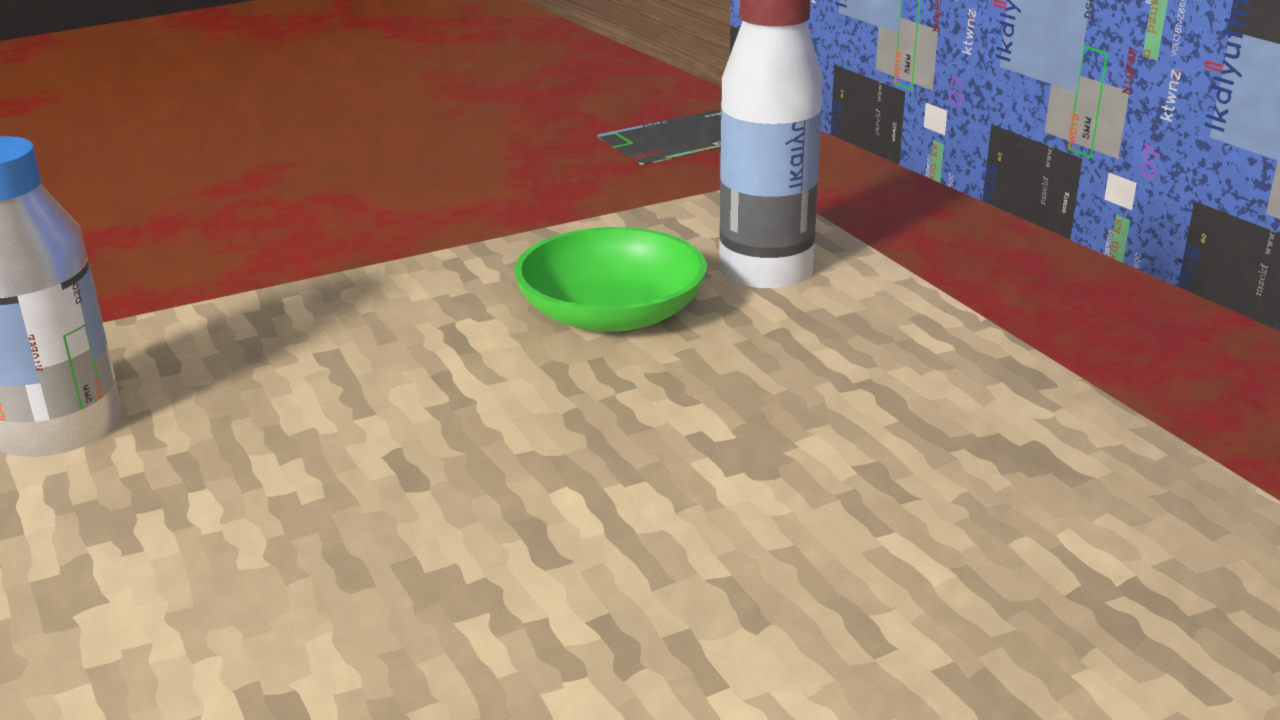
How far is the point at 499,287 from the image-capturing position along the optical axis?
632 mm

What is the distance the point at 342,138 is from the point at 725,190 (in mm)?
288

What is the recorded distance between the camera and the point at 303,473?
501 mm

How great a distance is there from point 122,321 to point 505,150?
0.836 ft

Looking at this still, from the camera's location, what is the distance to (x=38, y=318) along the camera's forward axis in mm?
490

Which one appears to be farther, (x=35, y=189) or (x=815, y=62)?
(x=815, y=62)

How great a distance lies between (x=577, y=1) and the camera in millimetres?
3580

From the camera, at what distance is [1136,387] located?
0.547 metres

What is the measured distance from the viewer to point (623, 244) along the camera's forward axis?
63.5cm

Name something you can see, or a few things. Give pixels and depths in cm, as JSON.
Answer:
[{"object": "card", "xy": [668, 138], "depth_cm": 79.7}, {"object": "bowl", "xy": [610, 277], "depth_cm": 62.9}]

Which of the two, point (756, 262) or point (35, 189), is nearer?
point (35, 189)

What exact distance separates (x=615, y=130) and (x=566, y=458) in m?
0.350

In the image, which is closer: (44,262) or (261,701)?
(261,701)

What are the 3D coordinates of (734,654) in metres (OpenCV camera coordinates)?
(0.028, 0.088, 0.413)

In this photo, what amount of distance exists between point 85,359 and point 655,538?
0.727ft

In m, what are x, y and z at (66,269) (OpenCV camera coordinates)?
(-0.204, -0.032, 0.493)

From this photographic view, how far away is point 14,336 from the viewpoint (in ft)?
1.606

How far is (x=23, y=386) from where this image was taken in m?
0.499
